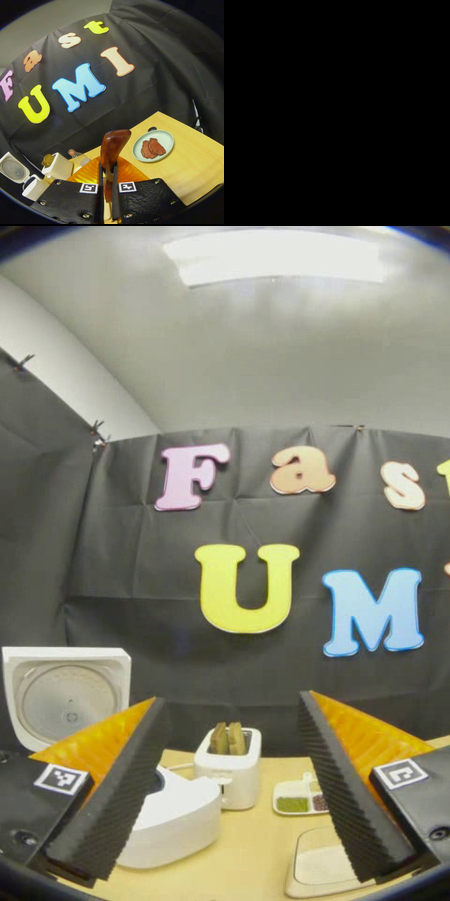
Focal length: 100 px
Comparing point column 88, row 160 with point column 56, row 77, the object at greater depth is point column 56, row 77.
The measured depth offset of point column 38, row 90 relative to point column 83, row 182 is 0.577 m.
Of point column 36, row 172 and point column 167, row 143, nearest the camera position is point column 167, row 143.
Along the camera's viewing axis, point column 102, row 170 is 0.100 m out.
